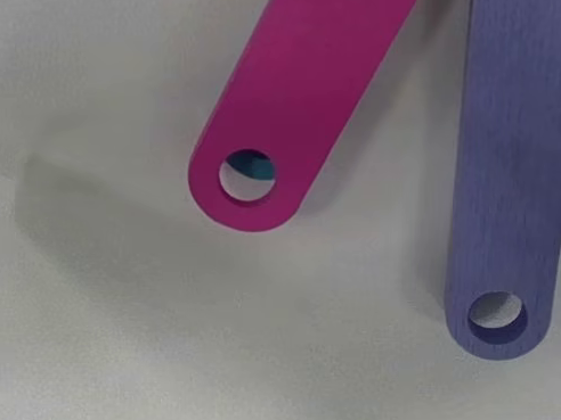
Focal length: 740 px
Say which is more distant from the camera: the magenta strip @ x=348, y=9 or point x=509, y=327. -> I think point x=509, y=327.
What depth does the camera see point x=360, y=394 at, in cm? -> Estimated at 14.6cm.
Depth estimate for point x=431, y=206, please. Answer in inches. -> Point x=431, y=206 sits about 5.3in away.
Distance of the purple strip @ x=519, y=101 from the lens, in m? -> 0.126m or so.
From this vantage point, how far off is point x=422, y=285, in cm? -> Around 14.0cm.
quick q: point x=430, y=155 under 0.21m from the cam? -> Yes.
